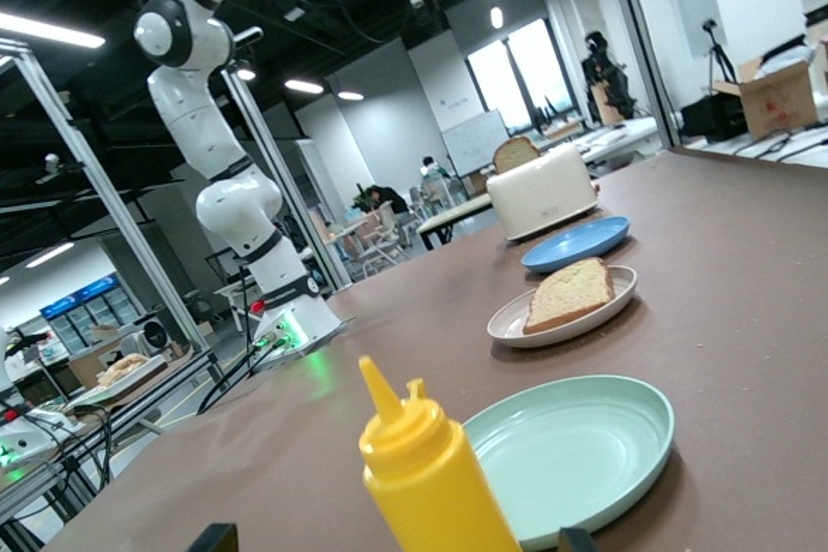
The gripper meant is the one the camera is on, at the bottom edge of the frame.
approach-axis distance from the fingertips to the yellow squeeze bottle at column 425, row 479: 2 in
